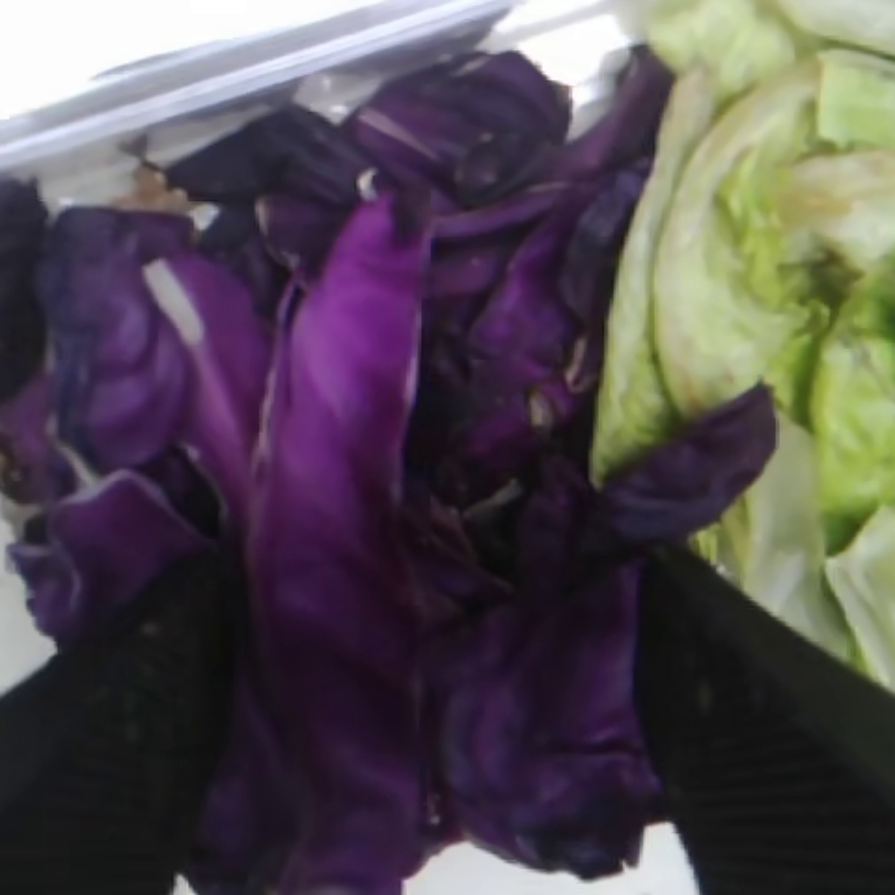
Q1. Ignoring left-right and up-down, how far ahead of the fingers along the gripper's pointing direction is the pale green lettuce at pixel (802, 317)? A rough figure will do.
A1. 3 cm

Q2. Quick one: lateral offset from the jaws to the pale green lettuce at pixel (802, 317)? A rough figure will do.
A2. Right: 5 cm

